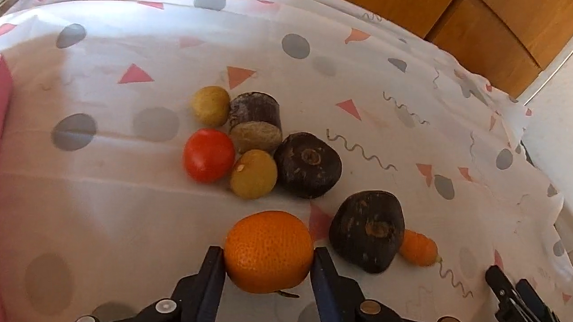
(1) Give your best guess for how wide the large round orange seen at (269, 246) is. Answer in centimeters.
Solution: 3.6 cm
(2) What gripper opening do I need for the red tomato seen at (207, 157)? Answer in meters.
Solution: 0.028 m
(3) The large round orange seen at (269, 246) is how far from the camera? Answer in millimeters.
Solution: 103 mm
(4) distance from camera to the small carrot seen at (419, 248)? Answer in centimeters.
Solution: 16.1 cm
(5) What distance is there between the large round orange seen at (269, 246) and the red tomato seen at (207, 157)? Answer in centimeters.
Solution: 6.3 cm
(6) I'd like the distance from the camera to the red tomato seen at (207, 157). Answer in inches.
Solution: 5.6 in
